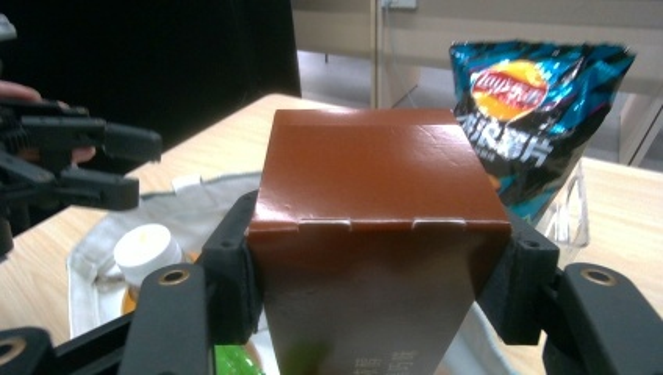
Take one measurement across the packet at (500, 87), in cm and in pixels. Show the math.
Real size ≈ 15.3 cm
Opposite edges: (451, 56), (587, 141)
Apparent size = √((587 - 451)² + (141 - 56)²) = 160 px
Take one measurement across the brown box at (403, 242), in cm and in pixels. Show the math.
Real size ≈ 5.4 cm
Opposite edges: (249, 242), (505, 242)
Apparent size = 505 - 249 = 256 px
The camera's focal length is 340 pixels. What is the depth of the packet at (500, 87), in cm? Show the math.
Depth = focal length · real size / apparent size = 340 · 15.3 / 160 = 32.5 cm
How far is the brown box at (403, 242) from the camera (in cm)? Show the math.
Depth = focal length · real size / apparent size = 340 · 5.4 / 256 = 7.2 cm
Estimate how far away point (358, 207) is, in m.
0.07
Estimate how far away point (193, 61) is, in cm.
135.9
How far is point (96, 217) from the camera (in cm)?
46.6
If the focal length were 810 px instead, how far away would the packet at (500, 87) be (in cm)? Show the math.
Depth = focal length · real size / apparent size = 810 · 15.3 / 160 = 77.5 cm
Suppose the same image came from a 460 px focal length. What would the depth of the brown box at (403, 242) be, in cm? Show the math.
Depth = focal length · real size / apparent size = 460 · 5.4 / 256 = 9.7 cm
